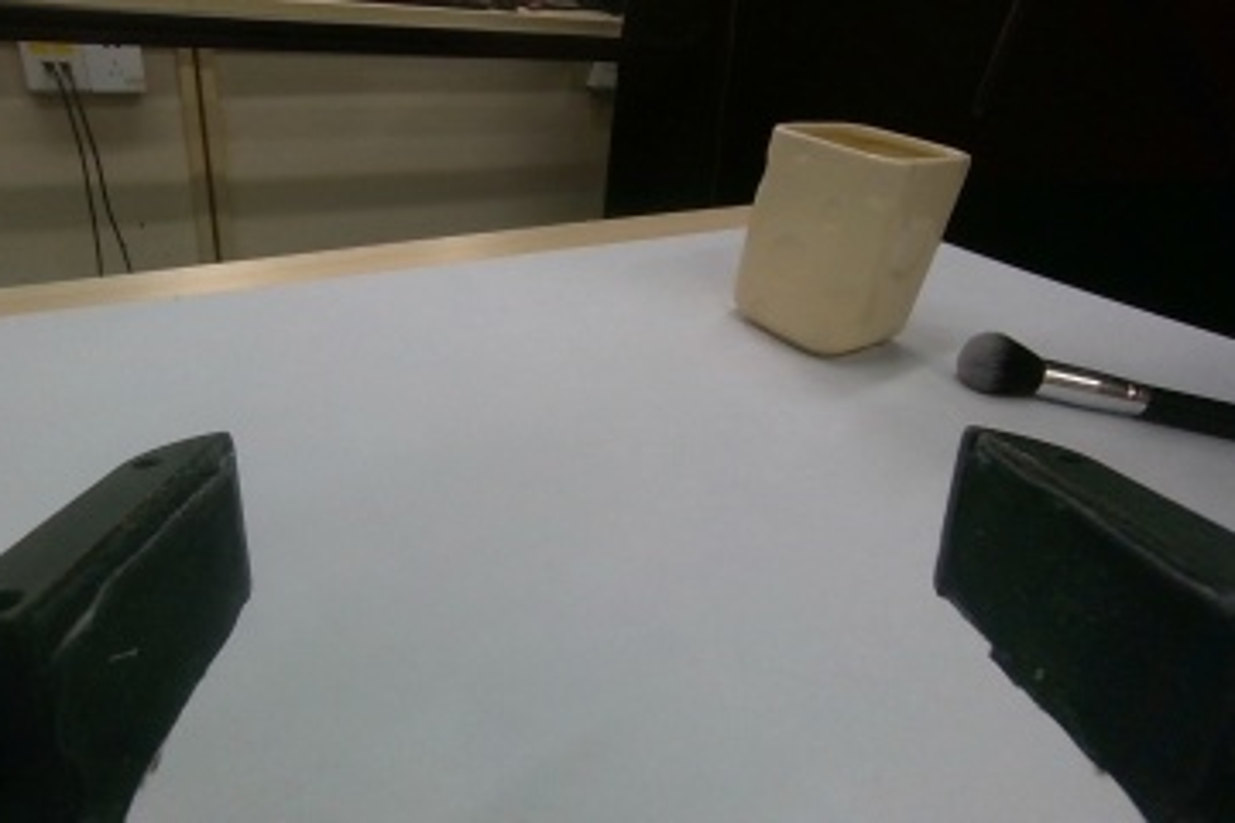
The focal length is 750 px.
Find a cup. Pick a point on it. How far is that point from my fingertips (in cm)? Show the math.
Where the fingertips would meet: at (586, 455), depth ≈ 11.2 cm
Cup: at (849, 234), depth ≈ 36.8 cm
Forward = object depth − fingertip depth = 36.8 − 11.2 = 25.6 cm
Right of the fingertips ≈ 15.5 cm
Down from the fingertips ≈ -9.4 cm
Total distance = √(forward² + right² + down²) = √(25.6² + 15.5² + (-9.4)²) = 31.4 cm
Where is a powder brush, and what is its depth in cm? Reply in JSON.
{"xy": [1106, 392], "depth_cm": 37.5}
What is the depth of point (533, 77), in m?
1.651
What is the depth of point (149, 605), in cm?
7.0
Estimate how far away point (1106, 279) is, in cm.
78.8
